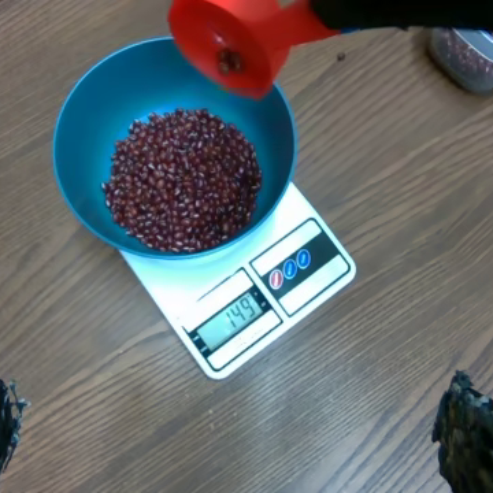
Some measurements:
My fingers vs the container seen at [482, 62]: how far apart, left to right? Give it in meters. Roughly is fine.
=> Right: 0.22 meters.
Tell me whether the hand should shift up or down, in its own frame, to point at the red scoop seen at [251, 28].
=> Up.
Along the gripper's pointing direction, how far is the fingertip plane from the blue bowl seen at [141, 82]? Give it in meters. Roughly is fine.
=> 0.30 meters.
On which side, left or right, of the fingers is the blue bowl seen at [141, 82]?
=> Left.
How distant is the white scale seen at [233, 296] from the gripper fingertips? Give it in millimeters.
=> 264 millimeters.
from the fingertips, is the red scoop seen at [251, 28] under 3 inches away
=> No.
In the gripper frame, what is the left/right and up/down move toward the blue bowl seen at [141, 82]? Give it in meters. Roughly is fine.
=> Left: 0.07 meters, then up: 0.04 meters.
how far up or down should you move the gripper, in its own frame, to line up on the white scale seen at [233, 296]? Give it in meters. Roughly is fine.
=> Down: 0.12 meters.
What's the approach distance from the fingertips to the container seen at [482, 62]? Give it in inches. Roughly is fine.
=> 13 inches.
